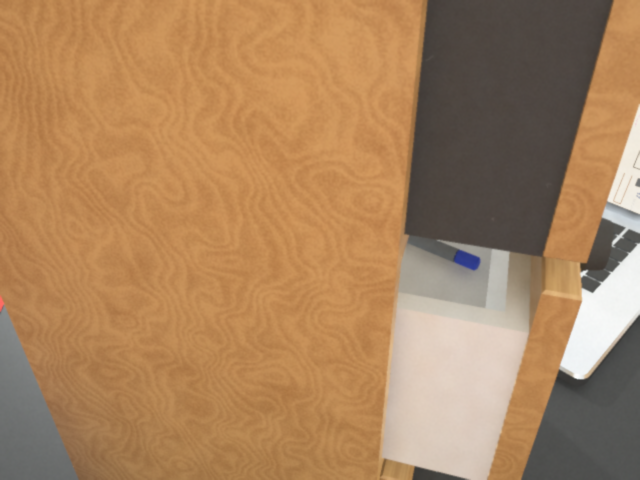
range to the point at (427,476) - 15.8 inches
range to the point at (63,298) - 9.3 inches
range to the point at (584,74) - 5.9 inches
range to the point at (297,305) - 8.0 inches
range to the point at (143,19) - 6.2 inches
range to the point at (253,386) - 9.3 inches
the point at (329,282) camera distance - 7.6 inches
